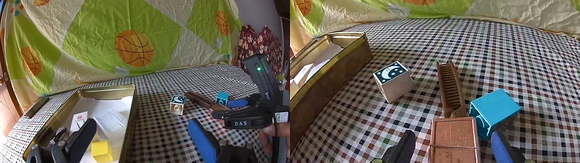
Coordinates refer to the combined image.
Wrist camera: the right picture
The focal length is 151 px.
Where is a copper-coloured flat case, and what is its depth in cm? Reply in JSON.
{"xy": [454, 158], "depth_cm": 11.2}
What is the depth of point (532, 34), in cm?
30.8
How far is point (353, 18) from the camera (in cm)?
38.3
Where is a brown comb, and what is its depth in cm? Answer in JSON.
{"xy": [451, 86], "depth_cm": 17.3}
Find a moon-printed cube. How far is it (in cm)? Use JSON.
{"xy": [393, 81], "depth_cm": 16.2}
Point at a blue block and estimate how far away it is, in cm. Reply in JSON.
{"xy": [493, 112], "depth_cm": 12.6}
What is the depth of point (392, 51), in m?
0.265
